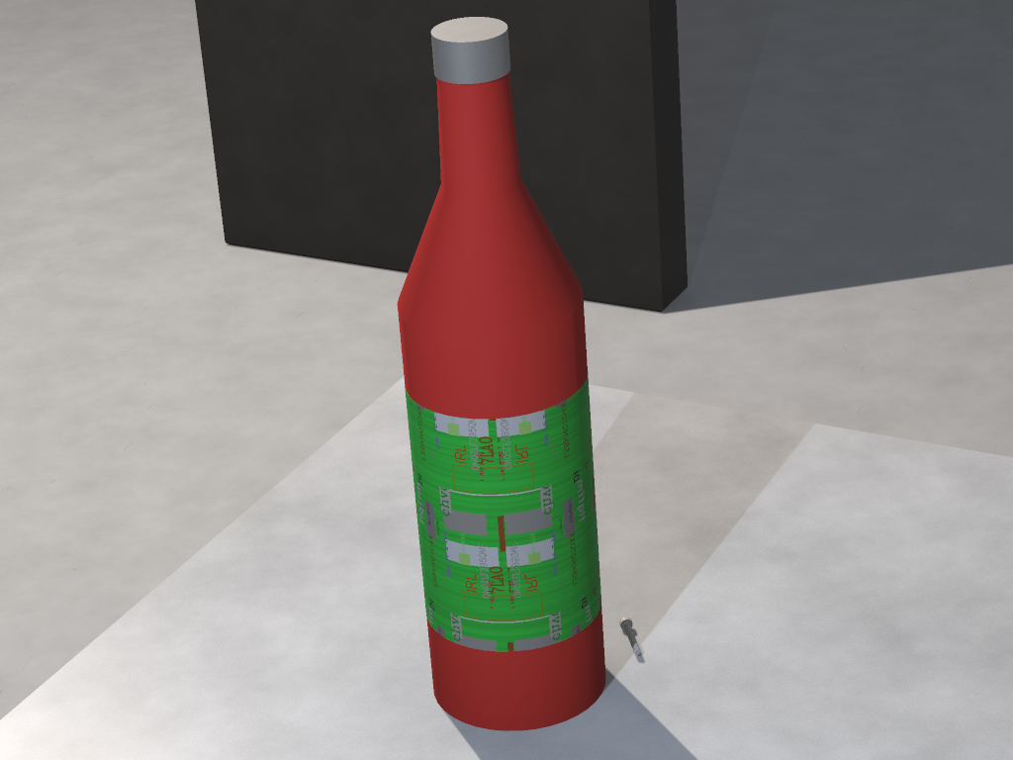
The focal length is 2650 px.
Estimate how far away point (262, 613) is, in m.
1.231
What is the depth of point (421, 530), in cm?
111.5
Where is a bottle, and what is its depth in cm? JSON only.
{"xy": [499, 419], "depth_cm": 106.3}
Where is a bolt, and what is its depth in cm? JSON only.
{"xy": [627, 626], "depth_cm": 119.1}
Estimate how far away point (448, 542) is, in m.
1.098
